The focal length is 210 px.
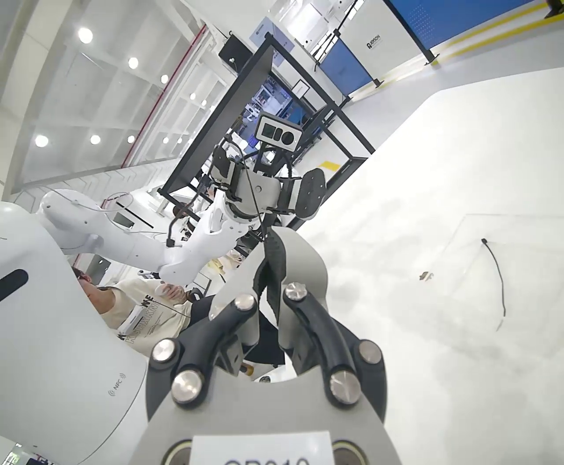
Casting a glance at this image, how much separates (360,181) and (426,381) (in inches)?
16.21

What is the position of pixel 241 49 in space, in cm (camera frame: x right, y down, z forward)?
(-36.6, -201.6, 230.1)

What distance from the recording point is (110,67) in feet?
9.514

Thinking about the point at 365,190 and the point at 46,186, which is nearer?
the point at 365,190

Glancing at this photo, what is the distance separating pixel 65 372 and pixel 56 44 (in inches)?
139.23

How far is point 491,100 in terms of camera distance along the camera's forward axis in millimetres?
322

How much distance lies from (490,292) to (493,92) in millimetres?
366

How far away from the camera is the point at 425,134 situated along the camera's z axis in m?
0.414

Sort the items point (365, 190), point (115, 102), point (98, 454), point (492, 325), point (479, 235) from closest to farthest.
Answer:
point (492, 325)
point (479, 235)
point (98, 454)
point (365, 190)
point (115, 102)

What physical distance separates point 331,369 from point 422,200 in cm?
34.3

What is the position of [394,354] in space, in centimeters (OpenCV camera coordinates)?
(12.6, 13.0, 22.3)

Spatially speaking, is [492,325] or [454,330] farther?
[454,330]

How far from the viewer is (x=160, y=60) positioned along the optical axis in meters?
3.613

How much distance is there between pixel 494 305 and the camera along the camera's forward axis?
179 mm

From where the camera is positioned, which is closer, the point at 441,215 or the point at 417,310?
the point at 417,310

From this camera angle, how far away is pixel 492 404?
0.464 feet

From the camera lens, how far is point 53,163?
10.444ft

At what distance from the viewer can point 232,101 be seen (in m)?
0.806

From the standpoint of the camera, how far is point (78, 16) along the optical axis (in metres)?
2.067

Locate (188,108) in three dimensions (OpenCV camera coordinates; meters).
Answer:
(-1.834, -2.599, 4.515)

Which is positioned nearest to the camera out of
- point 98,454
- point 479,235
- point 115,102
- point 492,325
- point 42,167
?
point 492,325

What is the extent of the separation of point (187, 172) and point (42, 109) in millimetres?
3149

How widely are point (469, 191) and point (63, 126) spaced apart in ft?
14.566
